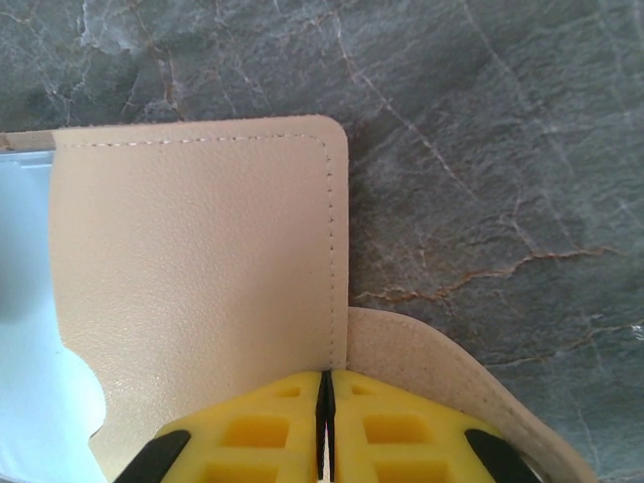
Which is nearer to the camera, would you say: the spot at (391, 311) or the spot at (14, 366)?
the spot at (391, 311)
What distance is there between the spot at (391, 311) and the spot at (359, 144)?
3.6 cm
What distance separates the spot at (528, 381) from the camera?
8.1 cm
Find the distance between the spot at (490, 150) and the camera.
6.9 cm
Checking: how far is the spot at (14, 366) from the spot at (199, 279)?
7.0 cm
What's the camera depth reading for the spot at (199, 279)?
8.7 cm
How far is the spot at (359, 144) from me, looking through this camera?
7.6 cm
